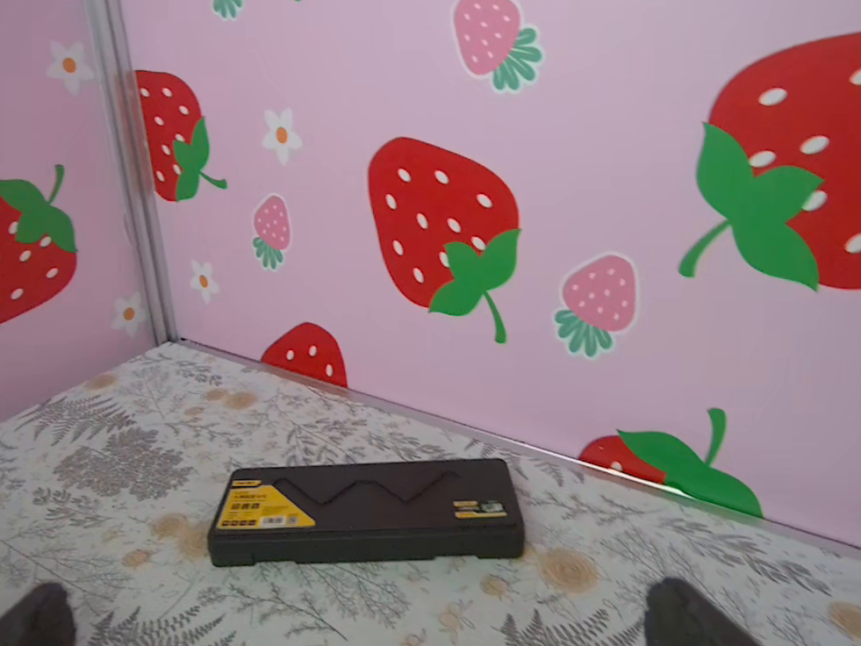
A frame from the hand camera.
### If we moved the yellow label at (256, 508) instead of the camera, which way sideways would it need to go to be horizontally centred in the photo?
1. left
2. right
2.

### Which side is the yellow label on compared to the black case at (391, 512) in the image, right or left?
1. right
2. left
2.

### Is 24 centimetres of forward travel too little to carry the fingertips to the point where they line up with the yellow label?
1. Yes
2. No
1.

